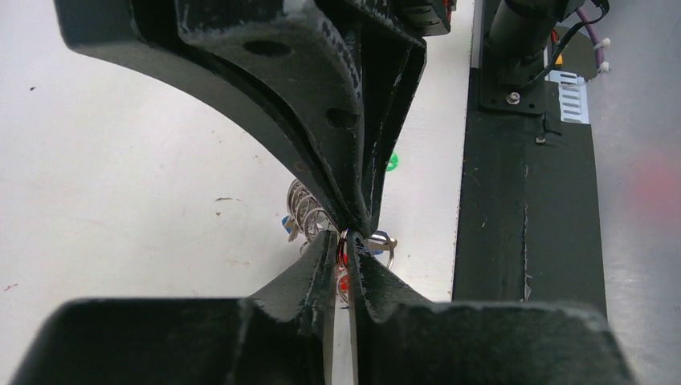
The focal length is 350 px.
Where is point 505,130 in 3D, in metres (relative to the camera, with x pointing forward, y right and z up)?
(0.381, 0.176, 0.071)

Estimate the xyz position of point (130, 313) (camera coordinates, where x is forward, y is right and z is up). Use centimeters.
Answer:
(3.4, -2.1, -1.2)

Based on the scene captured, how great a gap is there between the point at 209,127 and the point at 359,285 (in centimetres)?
37.2

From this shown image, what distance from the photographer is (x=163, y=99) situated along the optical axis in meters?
0.43

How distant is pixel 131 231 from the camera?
1.176 ft

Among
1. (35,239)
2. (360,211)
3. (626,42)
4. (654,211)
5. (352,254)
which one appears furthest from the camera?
(626,42)

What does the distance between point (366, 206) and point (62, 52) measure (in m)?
0.55

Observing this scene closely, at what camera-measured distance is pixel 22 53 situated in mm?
478

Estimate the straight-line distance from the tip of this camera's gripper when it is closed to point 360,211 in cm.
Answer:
1.4

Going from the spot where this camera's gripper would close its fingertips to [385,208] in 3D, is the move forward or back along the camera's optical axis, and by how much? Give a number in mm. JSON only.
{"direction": "forward", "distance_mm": 198}

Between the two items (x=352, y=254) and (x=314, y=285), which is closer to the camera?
(x=314, y=285)

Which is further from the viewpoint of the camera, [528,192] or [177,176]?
[177,176]

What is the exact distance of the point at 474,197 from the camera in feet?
1.14

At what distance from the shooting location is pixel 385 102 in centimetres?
13.2

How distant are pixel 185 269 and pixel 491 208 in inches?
11.95

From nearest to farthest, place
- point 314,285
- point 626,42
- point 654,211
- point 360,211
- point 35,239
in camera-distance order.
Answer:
point 314,285 → point 360,211 → point 654,211 → point 35,239 → point 626,42

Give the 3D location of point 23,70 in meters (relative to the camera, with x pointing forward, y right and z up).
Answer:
(0.463, -0.433, 0.168)

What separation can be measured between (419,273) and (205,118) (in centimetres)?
30.0

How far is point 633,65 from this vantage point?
411 mm

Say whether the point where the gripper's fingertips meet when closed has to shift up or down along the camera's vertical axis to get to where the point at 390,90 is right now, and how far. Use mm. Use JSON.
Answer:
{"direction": "up", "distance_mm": 57}

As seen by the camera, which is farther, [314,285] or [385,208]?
[385,208]

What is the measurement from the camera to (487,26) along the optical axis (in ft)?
1.41

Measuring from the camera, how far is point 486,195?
1.139ft

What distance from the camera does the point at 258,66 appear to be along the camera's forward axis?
0.08 meters

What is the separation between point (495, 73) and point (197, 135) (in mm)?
354

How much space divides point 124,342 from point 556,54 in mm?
476

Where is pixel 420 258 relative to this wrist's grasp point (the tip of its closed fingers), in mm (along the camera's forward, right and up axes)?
(174, 71, -40)
